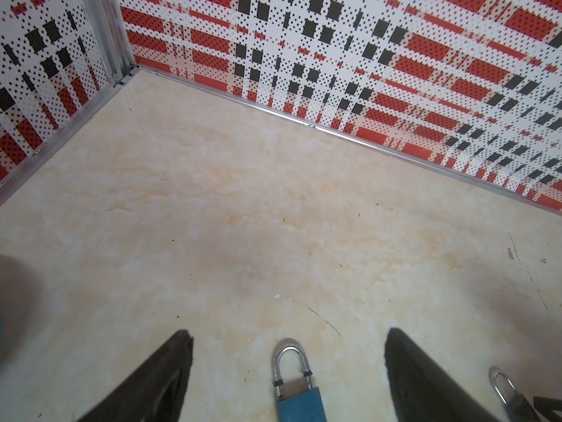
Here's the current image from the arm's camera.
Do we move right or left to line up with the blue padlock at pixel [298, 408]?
right
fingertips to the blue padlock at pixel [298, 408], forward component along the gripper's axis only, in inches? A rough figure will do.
2 in
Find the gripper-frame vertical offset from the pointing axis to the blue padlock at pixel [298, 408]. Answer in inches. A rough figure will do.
7 in down
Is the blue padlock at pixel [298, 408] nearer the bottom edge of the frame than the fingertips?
yes
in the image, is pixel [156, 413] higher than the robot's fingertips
no
